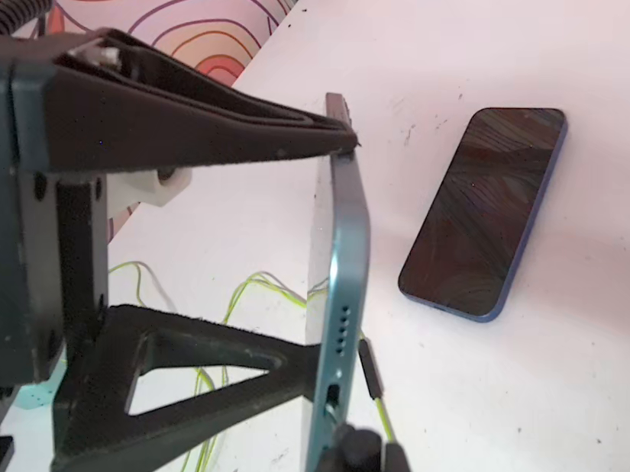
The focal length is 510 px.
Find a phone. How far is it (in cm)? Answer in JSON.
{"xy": [466, 251], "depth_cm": 32.5}
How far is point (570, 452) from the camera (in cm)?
23.9
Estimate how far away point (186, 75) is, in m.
0.16
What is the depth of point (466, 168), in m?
0.37
